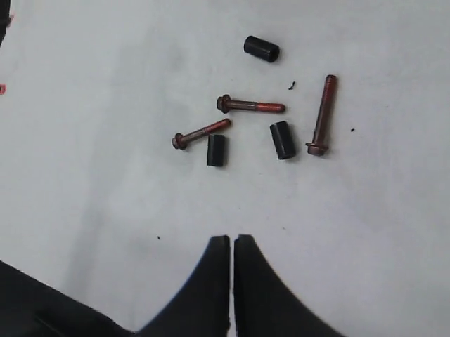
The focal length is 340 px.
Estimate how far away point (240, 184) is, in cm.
35.8
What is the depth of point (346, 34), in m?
0.31
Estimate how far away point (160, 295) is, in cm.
40.6
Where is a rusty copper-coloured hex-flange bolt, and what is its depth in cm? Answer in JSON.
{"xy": [180, 142], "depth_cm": 39.0}
